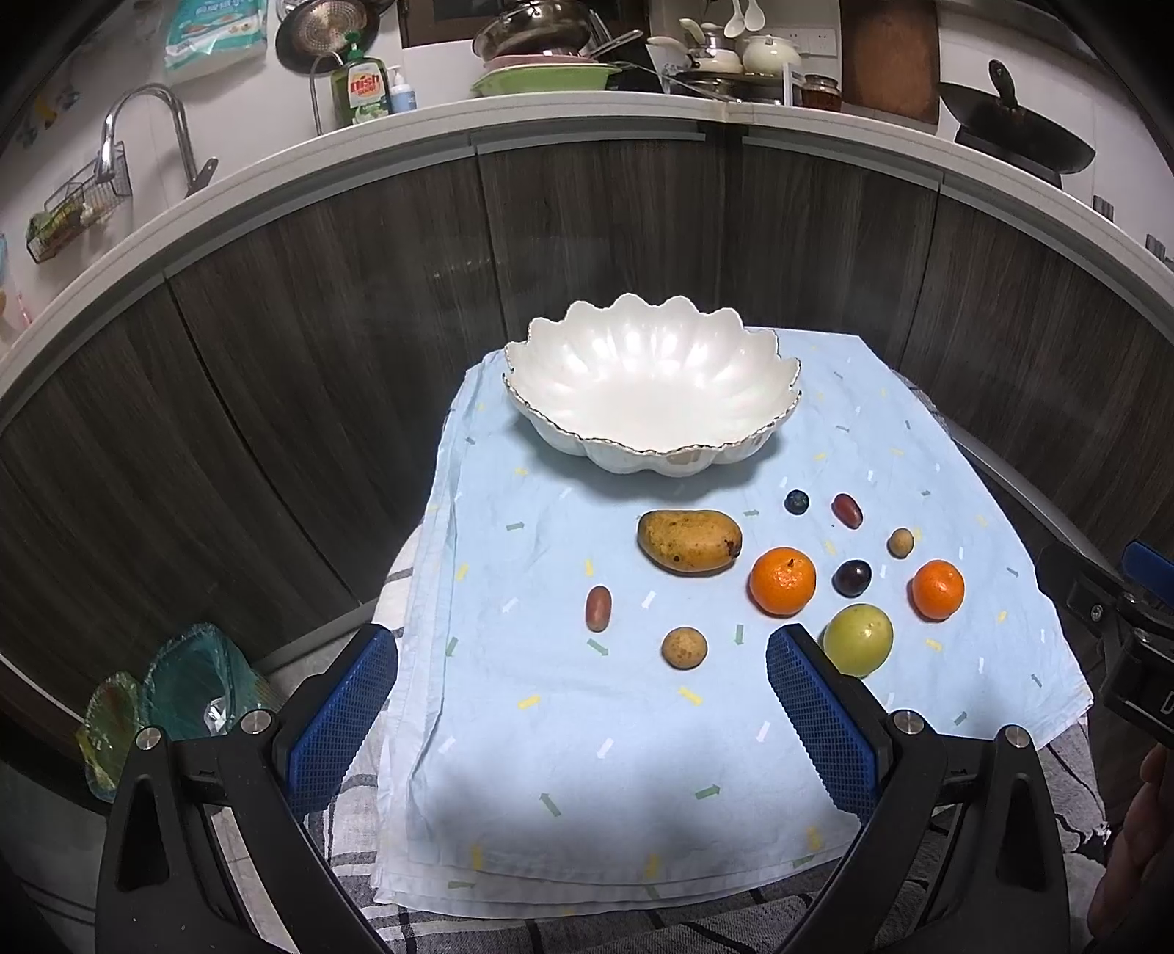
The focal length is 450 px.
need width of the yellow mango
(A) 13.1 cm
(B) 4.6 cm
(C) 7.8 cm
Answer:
(B)
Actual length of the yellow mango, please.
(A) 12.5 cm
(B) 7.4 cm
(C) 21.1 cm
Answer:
(B)
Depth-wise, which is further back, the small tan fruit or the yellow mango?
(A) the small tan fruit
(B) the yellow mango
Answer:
(B)
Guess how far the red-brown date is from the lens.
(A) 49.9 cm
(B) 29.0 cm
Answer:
(B)
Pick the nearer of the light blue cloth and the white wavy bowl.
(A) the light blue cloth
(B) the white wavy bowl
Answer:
(A)
